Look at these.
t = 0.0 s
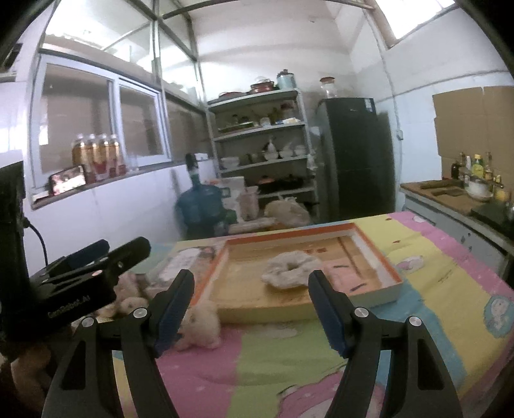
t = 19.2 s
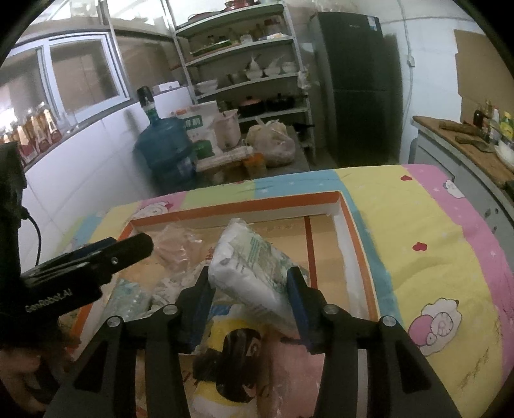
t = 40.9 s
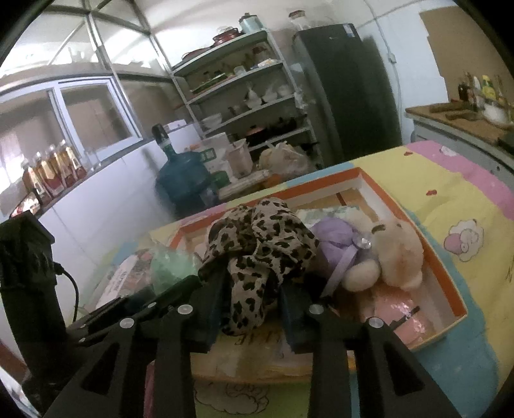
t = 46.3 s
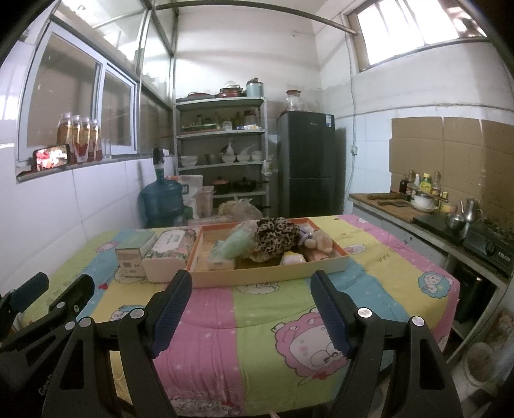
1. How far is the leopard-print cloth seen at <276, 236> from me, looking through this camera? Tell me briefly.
About 35.8 cm from the camera.
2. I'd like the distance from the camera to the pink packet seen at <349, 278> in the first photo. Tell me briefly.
Its depth is about 26.1 cm.
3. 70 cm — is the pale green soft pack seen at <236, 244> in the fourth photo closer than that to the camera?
yes
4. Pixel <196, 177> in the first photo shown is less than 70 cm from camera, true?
no
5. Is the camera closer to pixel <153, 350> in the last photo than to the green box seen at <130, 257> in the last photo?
yes
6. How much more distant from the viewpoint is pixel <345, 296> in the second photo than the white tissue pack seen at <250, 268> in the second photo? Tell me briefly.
I'd say 4.1 cm.
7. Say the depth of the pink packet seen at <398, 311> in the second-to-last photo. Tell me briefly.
About 9.4 cm.
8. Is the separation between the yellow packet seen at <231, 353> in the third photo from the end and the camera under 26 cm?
yes
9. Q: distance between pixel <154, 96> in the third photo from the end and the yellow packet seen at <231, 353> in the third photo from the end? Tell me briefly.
I'd say 138.3 cm.
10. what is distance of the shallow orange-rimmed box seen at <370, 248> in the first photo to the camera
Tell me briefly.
I'd estimate 32.4 cm.
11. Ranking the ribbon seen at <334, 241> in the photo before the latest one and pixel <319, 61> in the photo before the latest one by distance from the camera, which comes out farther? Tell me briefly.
Pixel <319, 61> in the photo before the latest one.
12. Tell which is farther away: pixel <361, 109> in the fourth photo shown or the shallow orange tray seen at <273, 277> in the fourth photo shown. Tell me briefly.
Pixel <361, 109> in the fourth photo shown lies farther out.
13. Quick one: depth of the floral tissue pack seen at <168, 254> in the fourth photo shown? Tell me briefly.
32.4 cm from the camera.
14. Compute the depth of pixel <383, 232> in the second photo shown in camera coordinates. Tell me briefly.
I'd estimate 18.1 cm.
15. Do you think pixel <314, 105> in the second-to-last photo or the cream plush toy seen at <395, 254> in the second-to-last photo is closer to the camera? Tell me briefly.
The cream plush toy seen at <395, 254> in the second-to-last photo sits closer.
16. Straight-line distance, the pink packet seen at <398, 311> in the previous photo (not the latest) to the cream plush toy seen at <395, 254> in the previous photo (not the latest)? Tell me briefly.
~4.0 cm
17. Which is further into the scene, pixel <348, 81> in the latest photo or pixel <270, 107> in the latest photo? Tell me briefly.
pixel <270, 107> in the latest photo
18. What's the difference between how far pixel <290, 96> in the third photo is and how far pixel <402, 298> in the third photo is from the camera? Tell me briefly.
About 143.6 cm further away.
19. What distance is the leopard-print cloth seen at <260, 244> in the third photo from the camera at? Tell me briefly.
Maybe 11.1 cm.
